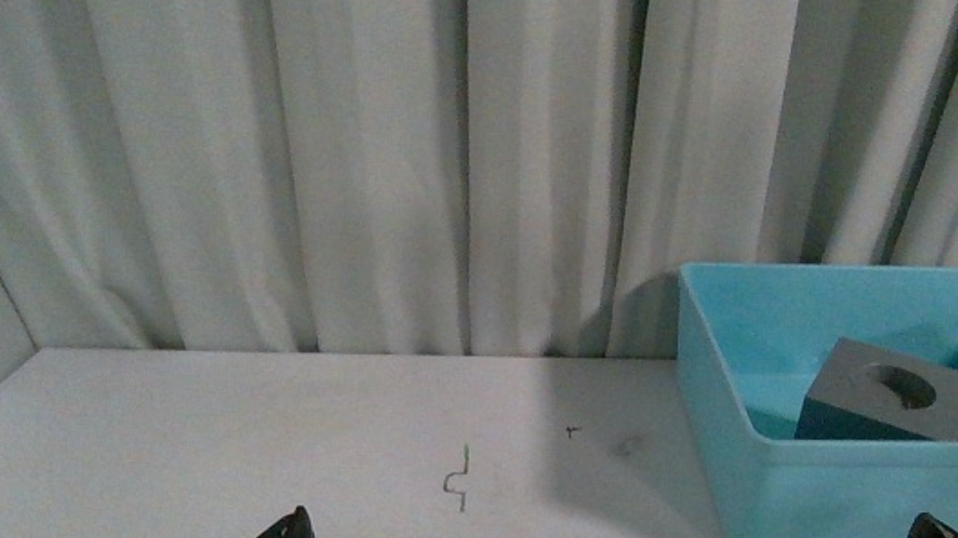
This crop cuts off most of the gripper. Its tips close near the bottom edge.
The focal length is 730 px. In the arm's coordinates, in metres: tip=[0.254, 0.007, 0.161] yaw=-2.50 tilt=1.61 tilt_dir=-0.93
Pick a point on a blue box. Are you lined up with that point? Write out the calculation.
Blue box: at (893, 495)
Where the gripper would land if it went straight down: below the image
Gap right in the image ≈ 0.195 m
Gap up in the image ≈ 0.234 m
Image right, in the arm's axes = (cos(yaw), sin(yaw)) = (cos(-2.50), sin(-2.50)) = (-0.801, -0.598)
Image up, in the arm's axes = (-sin(yaw), cos(yaw)) = (0.598, -0.801)
Move = gap right × image right + gap up × image up = 0.195 × (-0.801, -0.598) + 0.234 × (0.598, -0.801) = (-0.016, -0.304) m
New position = tip + move = (0.254, 0.007) + (-0.016, -0.304) = (0.238, -0.297) m
Distance to move = √((-0.016)² + (-0.304)²) = 0.304 m
Lined up (within 0.02 m)? 0.304 ≥ 0.02, so no
